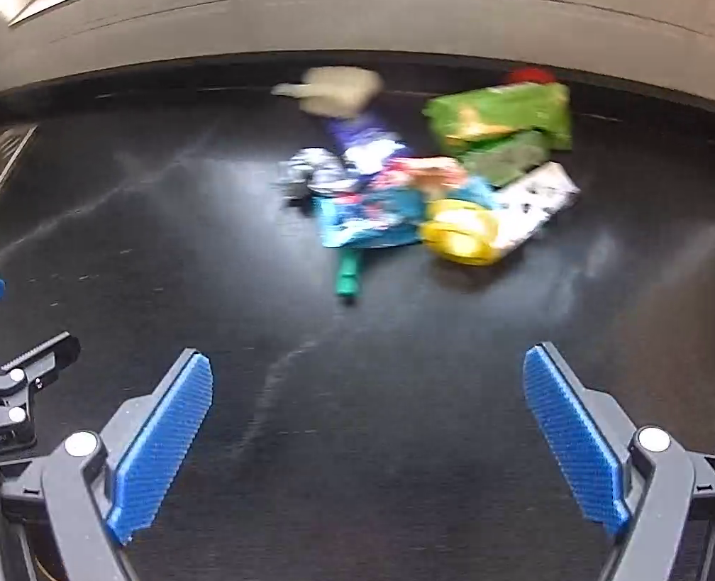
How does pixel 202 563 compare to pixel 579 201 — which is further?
pixel 579 201

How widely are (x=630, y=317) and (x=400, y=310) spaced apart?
176 mm

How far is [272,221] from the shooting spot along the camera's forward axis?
371 mm

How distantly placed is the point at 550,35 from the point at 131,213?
0.448 meters

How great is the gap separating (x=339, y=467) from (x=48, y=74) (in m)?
0.725

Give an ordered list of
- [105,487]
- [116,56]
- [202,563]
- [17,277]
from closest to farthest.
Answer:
[105,487]
[202,563]
[17,277]
[116,56]

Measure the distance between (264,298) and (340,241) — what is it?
79 millimetres

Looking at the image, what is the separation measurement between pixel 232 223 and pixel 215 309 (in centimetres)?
8.2

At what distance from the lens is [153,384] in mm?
329

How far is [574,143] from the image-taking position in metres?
0.347

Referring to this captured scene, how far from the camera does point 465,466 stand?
0.266m

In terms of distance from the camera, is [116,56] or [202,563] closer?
[202,563]

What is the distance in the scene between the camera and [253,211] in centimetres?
37.8

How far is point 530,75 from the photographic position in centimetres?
33.0

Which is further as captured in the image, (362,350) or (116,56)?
(116,56)

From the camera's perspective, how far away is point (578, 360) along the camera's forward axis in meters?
0.277

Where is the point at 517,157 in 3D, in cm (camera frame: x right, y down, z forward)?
(13.3, -10.8, 33.1)

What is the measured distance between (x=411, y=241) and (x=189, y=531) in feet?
0.941

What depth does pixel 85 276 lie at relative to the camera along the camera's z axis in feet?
1.280

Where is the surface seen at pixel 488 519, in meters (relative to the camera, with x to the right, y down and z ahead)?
(0.083, 0.153, 0.248)

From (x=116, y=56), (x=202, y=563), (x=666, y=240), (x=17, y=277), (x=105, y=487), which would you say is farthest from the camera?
(x=116, y=56)

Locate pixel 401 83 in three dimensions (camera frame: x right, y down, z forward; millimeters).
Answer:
(43, -206, 398)

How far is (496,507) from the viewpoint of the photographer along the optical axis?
25.0 cm
